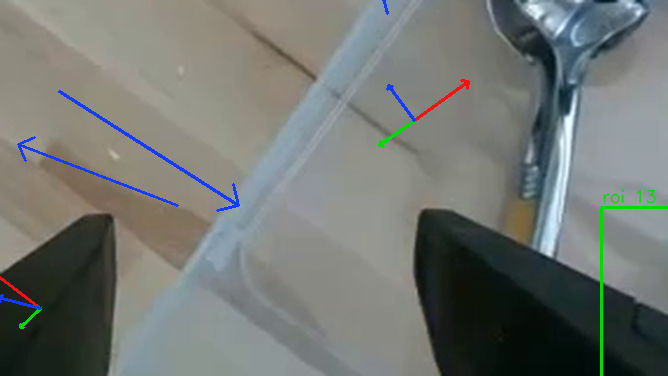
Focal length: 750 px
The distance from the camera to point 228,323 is twenty-six centimetres.
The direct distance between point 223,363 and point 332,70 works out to eleven centimetres.
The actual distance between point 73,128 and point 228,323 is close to nine centimetres.
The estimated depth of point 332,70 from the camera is twenty-three centimetres.
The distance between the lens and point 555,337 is eight centimetres.
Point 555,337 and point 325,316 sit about eighteen centimetres from each other.
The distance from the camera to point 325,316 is twenty-six centimetres.
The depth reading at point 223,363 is twenty-seven centimetres.
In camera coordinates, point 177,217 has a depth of twenty-five centimetres.
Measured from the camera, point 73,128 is twenty-five centimetres away.
